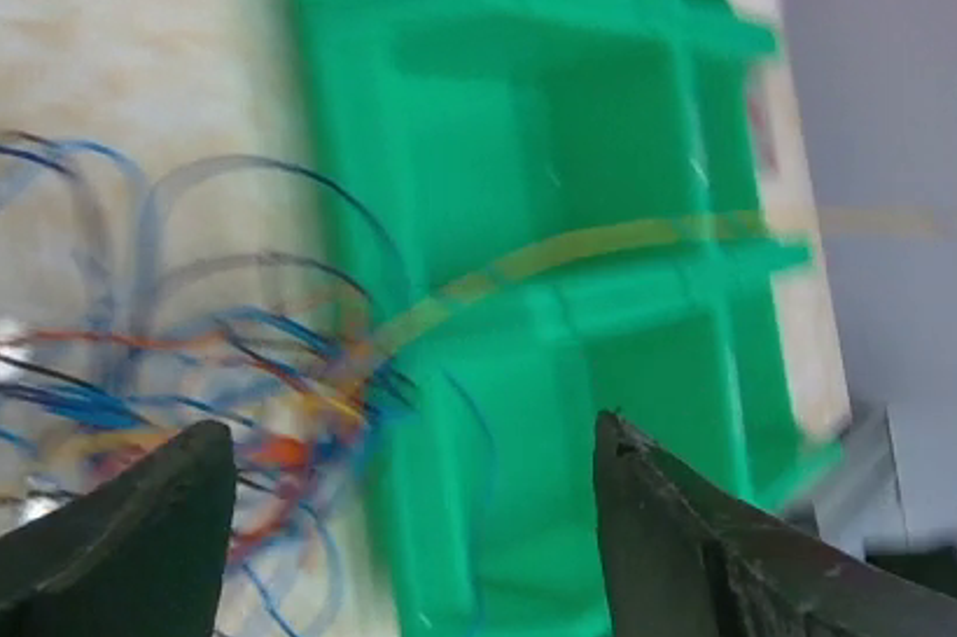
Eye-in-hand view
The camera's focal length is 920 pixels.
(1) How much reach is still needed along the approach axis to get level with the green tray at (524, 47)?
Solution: 257 mm
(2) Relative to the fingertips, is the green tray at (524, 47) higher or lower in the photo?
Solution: higher
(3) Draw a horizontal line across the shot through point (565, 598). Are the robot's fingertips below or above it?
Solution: above
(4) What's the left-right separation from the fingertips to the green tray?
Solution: right 47 mm
